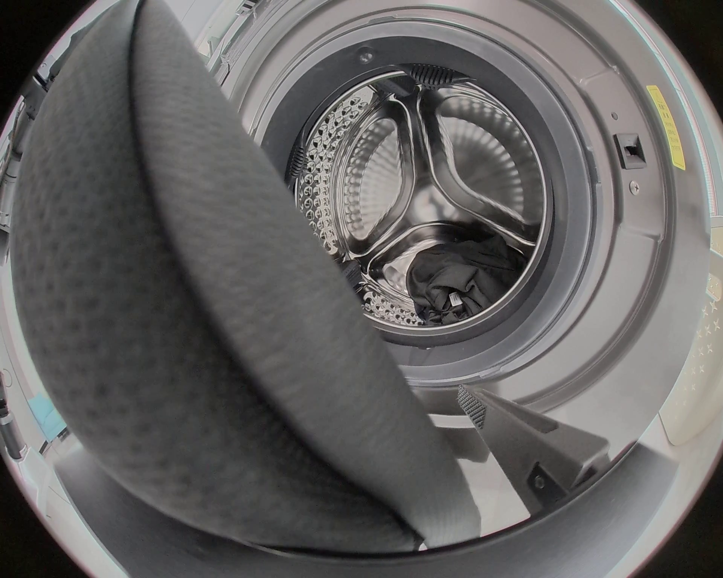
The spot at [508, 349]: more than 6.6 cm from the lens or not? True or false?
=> True.
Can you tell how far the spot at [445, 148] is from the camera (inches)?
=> Estimated at 11.9 in.
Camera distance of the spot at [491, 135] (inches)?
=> The spot at [491, 135] sits about 10.5 in away.
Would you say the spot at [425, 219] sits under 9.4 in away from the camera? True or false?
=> False.
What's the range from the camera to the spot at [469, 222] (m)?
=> Around 0.342 m.
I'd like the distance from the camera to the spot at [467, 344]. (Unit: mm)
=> The spot at [467, 344] sits about 174 mm away.
